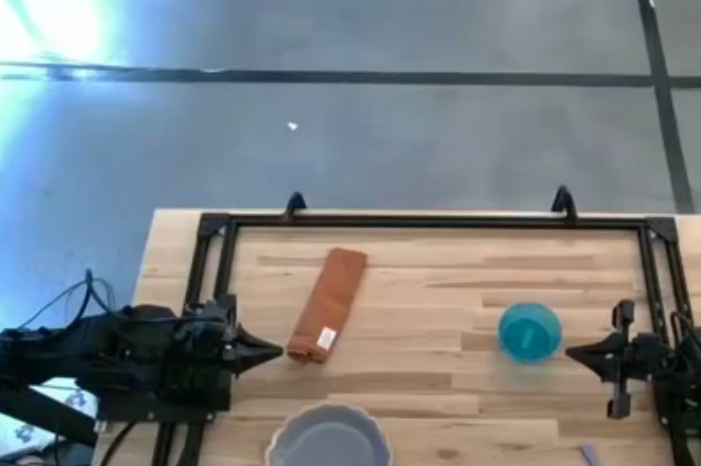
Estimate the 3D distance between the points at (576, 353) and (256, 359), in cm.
49.5
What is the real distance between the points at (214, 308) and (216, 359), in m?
0.081
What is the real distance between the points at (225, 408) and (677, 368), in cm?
67.2
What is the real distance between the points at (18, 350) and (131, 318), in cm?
24.0
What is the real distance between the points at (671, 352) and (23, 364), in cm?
98.3
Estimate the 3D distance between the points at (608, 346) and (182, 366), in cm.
63.8
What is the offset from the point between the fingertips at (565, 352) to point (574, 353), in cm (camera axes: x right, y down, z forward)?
1.1, 0.2, -0.9
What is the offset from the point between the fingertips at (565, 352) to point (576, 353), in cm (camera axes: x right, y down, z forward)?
1.4, 0.2, -0.9
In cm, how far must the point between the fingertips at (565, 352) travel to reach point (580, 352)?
2.1
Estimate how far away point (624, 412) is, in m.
0.817
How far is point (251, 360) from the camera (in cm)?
87.5
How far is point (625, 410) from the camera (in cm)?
81.8
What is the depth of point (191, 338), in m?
0.832
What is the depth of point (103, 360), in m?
0.778
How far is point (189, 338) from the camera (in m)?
0.831
